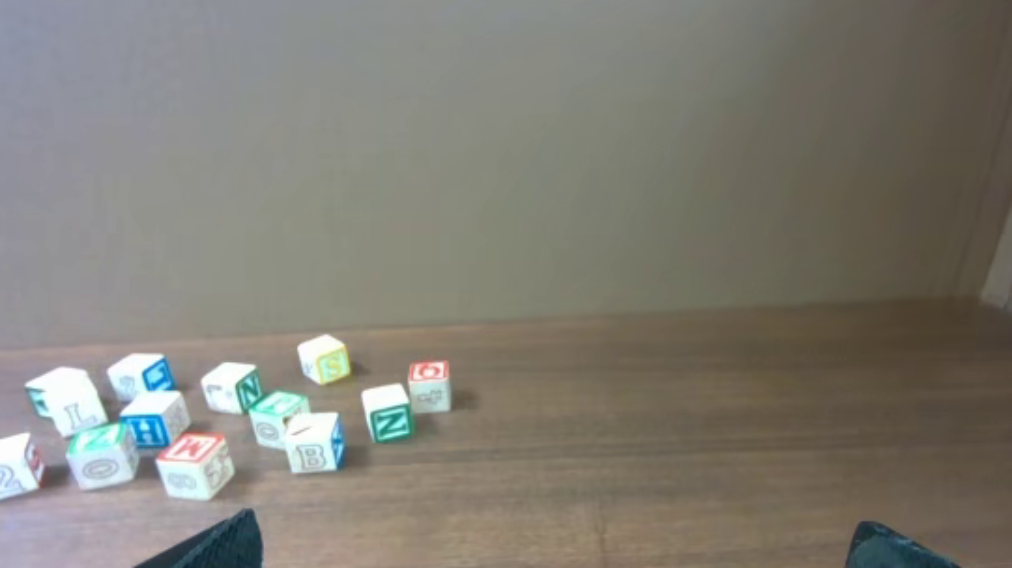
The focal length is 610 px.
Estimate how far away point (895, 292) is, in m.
0.664
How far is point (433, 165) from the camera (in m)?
0.564
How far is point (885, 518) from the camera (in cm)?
36.4
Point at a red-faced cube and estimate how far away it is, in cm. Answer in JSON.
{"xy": [195, 468], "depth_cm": 38.1}
